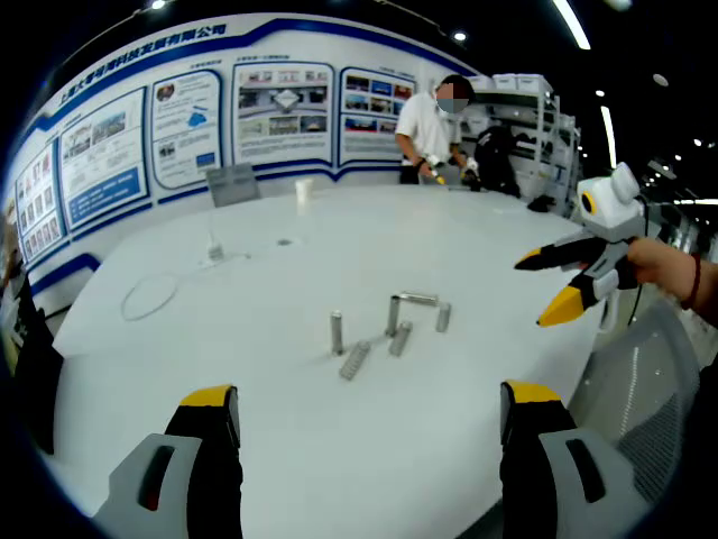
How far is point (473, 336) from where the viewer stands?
0.297 m

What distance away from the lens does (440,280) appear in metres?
0.424

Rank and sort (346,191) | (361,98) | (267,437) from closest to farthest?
(267,437), (346,191), (361,98)

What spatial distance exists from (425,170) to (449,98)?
55.3 centimetres

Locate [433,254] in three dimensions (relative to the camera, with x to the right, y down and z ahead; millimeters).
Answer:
(153, -47, 518)

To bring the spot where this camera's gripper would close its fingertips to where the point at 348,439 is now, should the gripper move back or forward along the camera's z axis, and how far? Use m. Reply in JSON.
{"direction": "forward", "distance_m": 0.064}

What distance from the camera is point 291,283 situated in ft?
1.309

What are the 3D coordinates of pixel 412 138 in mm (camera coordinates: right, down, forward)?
(313, -909, 1377)

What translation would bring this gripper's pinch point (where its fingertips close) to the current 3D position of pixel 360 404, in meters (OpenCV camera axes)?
(-0.008, 0.070, 0.098)

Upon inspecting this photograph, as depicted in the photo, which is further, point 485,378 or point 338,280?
point 338,280

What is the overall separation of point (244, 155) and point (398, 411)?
7.326ft

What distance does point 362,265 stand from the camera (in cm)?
46.1

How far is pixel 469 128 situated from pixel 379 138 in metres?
1.061

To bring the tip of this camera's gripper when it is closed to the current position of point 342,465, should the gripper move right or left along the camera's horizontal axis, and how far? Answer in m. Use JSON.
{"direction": "left", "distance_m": 0.023}

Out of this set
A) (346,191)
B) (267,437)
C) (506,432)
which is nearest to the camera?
(506,432)

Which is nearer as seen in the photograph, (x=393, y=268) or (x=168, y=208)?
(x=393, y=268)

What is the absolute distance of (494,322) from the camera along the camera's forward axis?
0.320 m

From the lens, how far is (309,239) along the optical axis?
0.570m

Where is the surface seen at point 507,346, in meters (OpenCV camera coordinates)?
(0.196, 0.098, 0.276)

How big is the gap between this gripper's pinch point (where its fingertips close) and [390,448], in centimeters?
11.3

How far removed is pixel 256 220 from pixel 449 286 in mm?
626

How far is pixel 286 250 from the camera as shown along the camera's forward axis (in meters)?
0.513

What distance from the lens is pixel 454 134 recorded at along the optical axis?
56.06 inches

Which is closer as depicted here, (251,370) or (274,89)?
(251,370)

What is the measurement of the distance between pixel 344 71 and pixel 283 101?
70.7 cm

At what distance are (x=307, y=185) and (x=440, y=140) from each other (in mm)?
1026

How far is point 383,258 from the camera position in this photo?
1.605 feet
